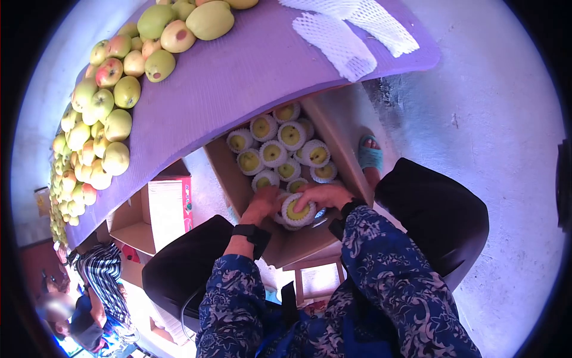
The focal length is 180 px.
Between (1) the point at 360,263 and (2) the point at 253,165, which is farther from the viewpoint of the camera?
(2) the point at 253,165

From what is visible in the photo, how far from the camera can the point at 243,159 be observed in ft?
1.70

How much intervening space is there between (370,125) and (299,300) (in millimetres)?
669

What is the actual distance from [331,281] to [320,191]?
0.48 meters

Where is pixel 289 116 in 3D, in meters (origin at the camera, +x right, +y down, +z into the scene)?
(-0.005, -0.206, 0.521)

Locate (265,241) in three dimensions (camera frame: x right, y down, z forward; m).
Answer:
(-0.058, 0.123, 0.385)

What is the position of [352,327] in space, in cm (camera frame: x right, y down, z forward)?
(7.9, 18.5, 17.6)

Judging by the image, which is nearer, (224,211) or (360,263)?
(360,263)

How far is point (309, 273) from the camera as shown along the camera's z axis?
668 mm

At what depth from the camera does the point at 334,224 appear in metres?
0.37

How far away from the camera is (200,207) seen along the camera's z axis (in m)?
0.70

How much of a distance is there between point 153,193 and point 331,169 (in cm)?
58.0

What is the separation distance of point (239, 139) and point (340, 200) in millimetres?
351

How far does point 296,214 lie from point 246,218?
0.12 meters

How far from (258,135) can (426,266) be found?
1.757 feet

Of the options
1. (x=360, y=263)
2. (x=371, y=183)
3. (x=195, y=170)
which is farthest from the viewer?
(x=195, y=170)

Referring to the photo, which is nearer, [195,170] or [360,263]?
[360,263]

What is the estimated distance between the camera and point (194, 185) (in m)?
0.70

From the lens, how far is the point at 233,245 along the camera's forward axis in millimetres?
322

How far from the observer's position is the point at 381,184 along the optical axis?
0.47m

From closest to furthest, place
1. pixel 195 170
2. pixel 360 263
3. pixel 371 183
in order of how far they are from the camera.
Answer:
pixel 360 263
pixel 371 183
pixel 195 170

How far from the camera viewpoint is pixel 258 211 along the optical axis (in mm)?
372

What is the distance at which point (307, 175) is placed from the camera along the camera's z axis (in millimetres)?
615
